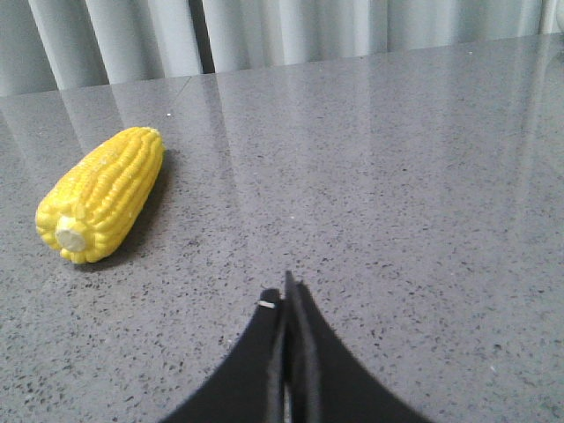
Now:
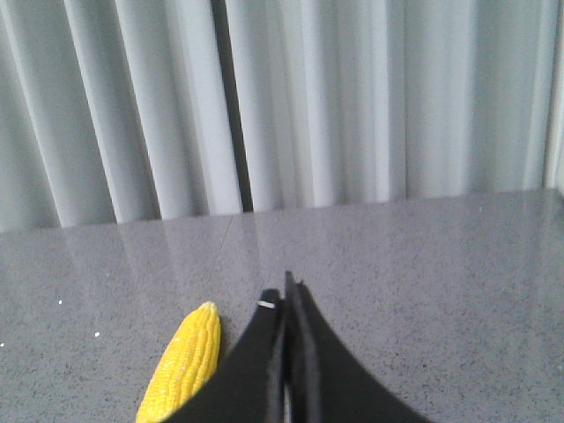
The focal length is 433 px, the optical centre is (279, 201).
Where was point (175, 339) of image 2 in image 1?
[100, 147]
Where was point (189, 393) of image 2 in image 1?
[111, 186]
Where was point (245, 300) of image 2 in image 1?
[198, 136]
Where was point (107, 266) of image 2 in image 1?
[41, 121]
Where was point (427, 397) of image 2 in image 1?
[408, 194]
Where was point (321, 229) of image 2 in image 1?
[290, 80]
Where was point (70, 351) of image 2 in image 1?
out of view
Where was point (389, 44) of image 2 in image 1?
out of view
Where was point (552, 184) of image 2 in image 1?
[549, 30]
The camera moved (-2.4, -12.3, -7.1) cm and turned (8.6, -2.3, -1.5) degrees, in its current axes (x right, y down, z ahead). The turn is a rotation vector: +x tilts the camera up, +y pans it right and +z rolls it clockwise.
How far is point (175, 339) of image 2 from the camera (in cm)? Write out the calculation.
Same point in image 1: (100, 147)
Lens distortion: small
Without the rotation = (100, 147) rotated by (-8.6, 2.3, 1.5) degrees = (122, 208)
Disparity in y = 208 - 339 = -131 px
Pixels from centre = 208 - 201 = 7 px
Depth = (focal length * move down - pixels from centre * move ahead) / disparity = (433 * (-12.3) - 7 * (-7.1)) / (-131) = (-5325.9 - (-49.7)) / (-131) = -5276.2 / (-131) = 40.3 cm
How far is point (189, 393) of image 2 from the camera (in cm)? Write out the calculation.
Same point in image 1: (111, 186)
Lens distortion: small
Without the rotation = (111, 186) rotated by (-8.6, 2.3, 1.5) degrees = (129, 247)
Disparity in y = 247 - 393 = -146 px
Pixels from centre = 247 - 201 = 46 px
Depth = (focal length * move down - pixels from centre * move ahead) / disparity = (433 * (-12.3) - 46 * (-7.1)) / (-146) = (-5325.9 - (-326.6)) / (-146) = -4999.3 / (-146) = 34.2 cm
